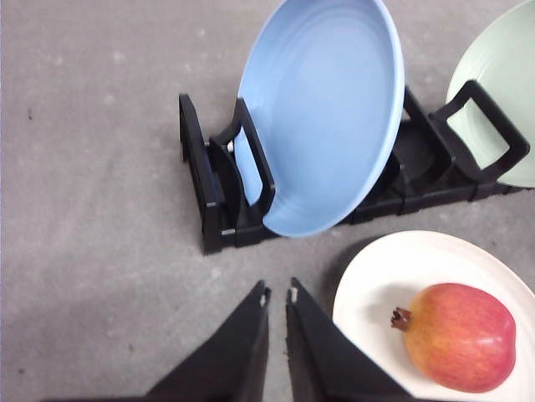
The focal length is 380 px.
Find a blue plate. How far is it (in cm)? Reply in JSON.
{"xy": [322, 87], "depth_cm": 31.8}
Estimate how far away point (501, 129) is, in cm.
40.5
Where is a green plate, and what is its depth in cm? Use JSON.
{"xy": [498, 60], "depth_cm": 44.5}
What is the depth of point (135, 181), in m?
0.371
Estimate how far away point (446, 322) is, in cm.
26.7
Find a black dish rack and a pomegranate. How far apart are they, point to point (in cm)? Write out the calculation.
Black dish rack: at (431, 171), depth ≈ 38.0 cm
Pomegranate: at (460, 331), depth ≈ 25.9 cm
Gap across the image ≈ 12.1 cm
Depth gap = 38.0 − 25.9 = 12.1 cm
Total distance = √(gap across the image² + depth gap²) = √(12.1² + 12.1²) = 17.1 cm
